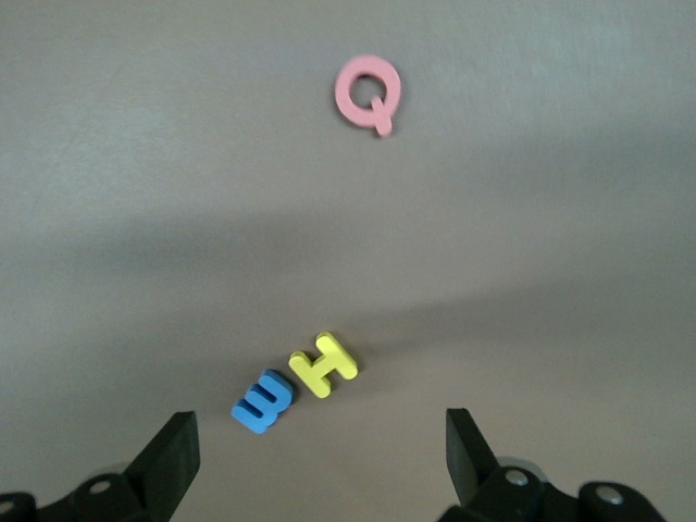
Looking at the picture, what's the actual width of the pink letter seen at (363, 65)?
3.2 cm.
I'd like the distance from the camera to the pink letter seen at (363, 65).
20.4 cm.
